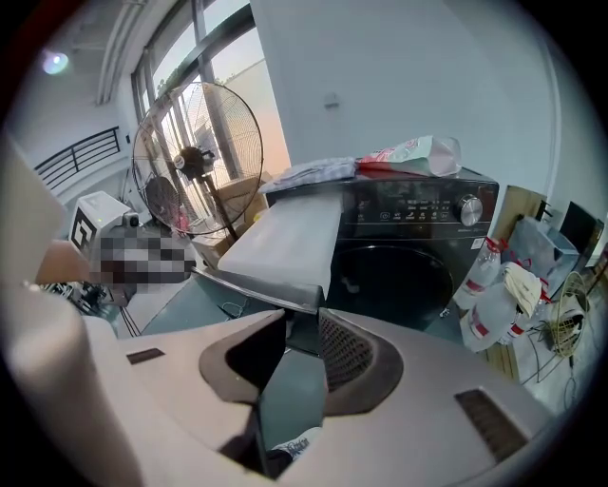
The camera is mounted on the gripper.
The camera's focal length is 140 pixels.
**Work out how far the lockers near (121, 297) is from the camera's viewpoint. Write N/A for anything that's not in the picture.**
N/A

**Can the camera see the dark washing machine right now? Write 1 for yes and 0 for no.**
1

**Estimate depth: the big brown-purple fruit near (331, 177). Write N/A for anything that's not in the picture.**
N/A

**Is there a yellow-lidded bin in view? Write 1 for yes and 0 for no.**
0

